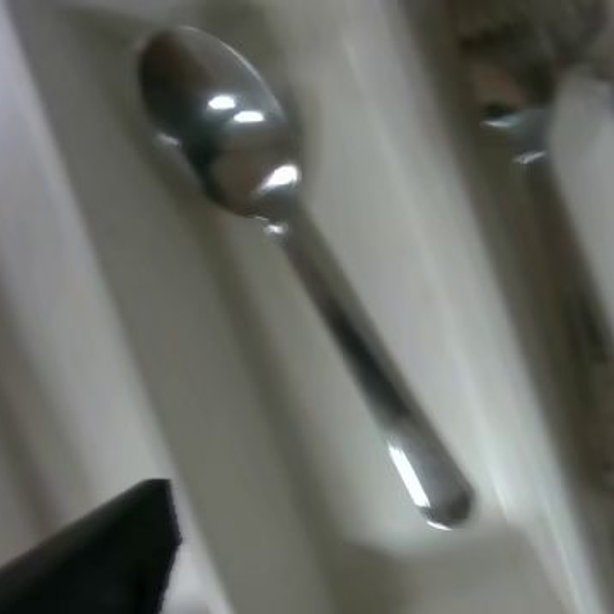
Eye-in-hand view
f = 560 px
If a curtain were drawn across the photo starting from the left edge, would the metal handle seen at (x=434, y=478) be hidden before the centre is? Answer: No
If you covered the right half of this photo with your hand, would most of the metal handle still be visible? Answer: No
